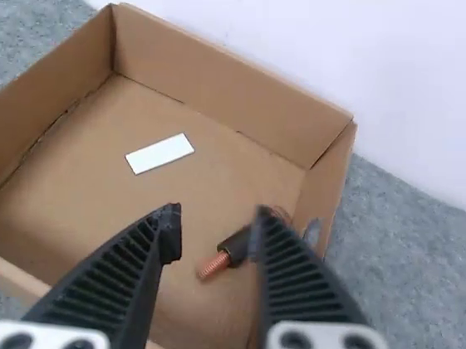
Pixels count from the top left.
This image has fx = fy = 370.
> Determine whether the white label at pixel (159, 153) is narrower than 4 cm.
yes
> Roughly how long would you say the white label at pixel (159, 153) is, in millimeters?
50 mm
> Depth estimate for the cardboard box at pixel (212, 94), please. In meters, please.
0.287 m
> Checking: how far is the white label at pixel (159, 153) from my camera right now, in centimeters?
27.6 cm
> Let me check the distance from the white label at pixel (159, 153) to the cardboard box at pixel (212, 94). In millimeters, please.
61 mm
